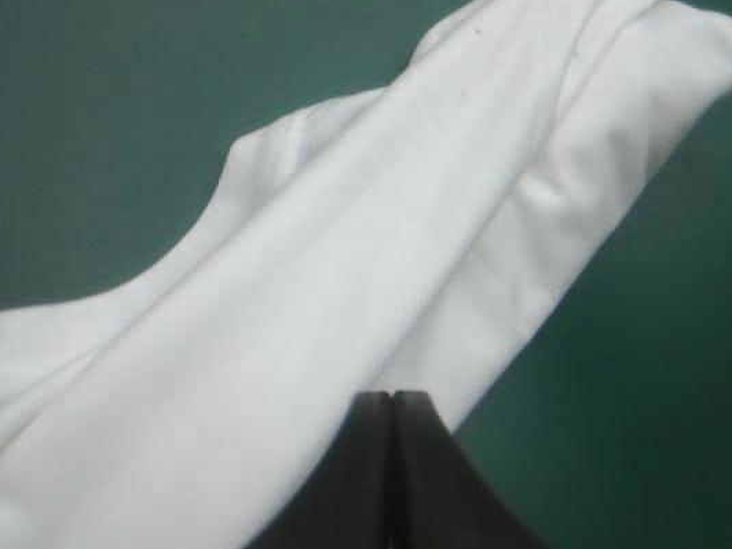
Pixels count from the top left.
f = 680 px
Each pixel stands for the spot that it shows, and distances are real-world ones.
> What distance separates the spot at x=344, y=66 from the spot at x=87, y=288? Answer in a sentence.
I'd say 0.137 metres.
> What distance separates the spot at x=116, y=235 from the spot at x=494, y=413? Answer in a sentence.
I'd say 0.155 metres.
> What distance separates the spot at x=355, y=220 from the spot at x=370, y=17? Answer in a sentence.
I'd say 0.105 metres.
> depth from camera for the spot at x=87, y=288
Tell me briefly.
About 0.234 metres.
